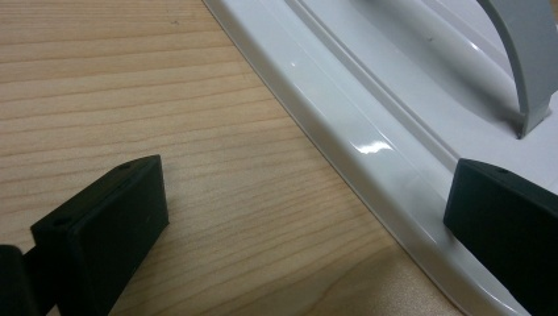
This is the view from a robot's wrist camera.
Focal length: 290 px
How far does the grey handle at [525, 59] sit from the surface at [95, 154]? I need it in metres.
approximately 0.174m
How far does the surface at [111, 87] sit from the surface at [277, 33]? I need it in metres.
approximately 0.080m
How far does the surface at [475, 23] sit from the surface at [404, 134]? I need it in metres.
approximately 0.111m
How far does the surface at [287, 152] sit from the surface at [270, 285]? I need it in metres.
approximately 0.052m
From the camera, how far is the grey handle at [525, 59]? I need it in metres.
approximately 0.116m
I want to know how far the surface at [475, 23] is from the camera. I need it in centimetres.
approximately 17.6cm
